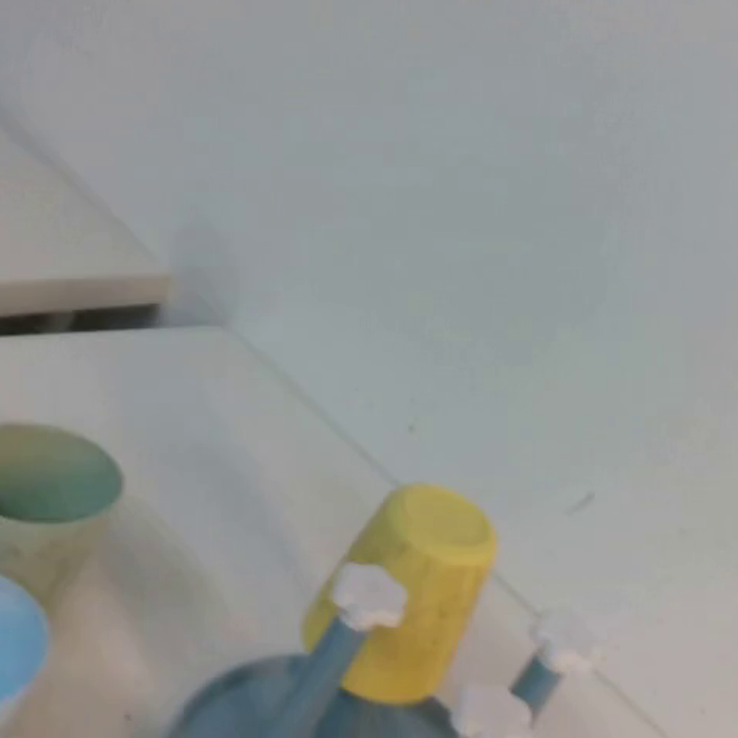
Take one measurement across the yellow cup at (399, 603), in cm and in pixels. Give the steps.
Actual size ≈ 10.4 cm
Edge pixels: (361, 697), (447, 490)
Apparent size = √((447 - 361)² + (697 - 490)²) = 224 px
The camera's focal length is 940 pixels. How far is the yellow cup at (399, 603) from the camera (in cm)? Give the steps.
Depth = focal length · actual size / apparent size = 940 · 10.4 / 224 = 43.6 cm
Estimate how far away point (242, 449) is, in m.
0.66
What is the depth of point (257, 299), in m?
0.80
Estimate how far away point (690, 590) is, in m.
0.58
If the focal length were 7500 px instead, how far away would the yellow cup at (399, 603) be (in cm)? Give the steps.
Depth = focal length · actual size / apparent size = 7500 · 10.4 / 224 = 348.2 cm
